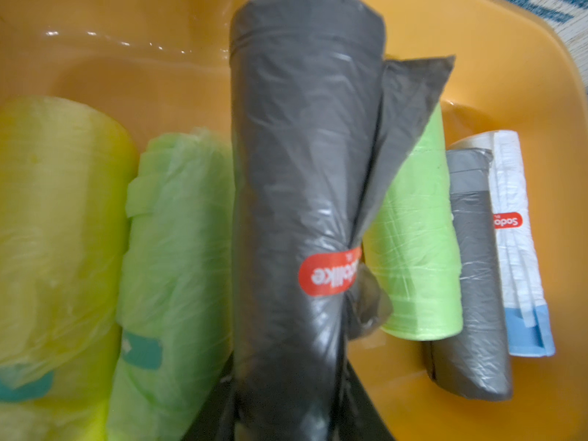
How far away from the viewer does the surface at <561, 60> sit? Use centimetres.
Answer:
16.0 centimetres from the camera.
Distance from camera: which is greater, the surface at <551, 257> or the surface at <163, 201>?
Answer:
That's the surface at <551, 257>.
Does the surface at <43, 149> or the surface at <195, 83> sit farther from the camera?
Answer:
The surface at <195, 83>, I'd say.
